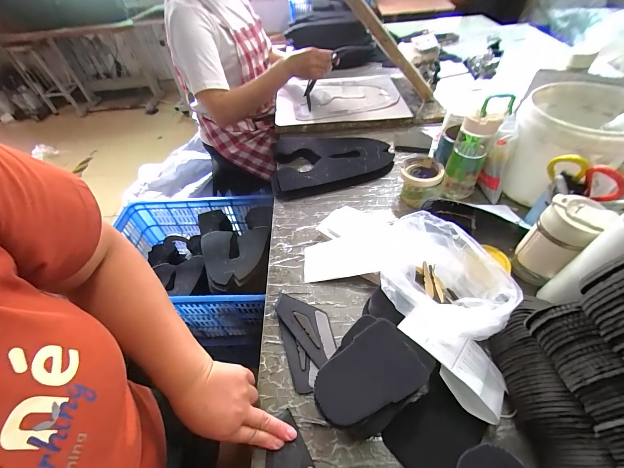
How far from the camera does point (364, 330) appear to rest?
39.7cm

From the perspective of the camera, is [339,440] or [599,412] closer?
[599,412]

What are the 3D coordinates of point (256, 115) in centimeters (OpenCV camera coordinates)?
(-19.7, -42.1, 98.4)

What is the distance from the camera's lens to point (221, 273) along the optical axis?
32.28 inches

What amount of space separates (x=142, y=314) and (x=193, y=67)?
2.169ft

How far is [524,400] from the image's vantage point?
1.173 feet

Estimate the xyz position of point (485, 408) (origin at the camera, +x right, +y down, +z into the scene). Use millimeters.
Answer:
(220, 221, 352)

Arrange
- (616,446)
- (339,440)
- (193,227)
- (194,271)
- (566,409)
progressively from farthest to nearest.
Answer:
(193,227) → (194,271) → (339,440) → (566,409) → (616,446)

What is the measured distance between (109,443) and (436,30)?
2.356 meters

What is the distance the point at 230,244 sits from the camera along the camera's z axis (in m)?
0.880

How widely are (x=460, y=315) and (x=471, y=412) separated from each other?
0.121 metres

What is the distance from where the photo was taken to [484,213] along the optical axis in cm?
60.1

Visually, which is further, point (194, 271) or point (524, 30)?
point (524, 30)

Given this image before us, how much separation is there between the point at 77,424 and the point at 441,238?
0.499 metres

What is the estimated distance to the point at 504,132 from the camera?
572mm

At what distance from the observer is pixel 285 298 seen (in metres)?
0.493

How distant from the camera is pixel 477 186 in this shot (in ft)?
2.203

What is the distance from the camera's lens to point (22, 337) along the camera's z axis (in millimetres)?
171

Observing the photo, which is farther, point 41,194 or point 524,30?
point 524,30

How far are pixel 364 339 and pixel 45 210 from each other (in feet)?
1.226

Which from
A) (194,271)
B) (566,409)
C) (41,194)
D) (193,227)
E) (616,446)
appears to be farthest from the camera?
(193,227)

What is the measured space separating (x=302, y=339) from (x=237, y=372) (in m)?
0.116

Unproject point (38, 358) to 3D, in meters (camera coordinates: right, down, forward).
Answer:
(-0.173, 0.079, 0.176)
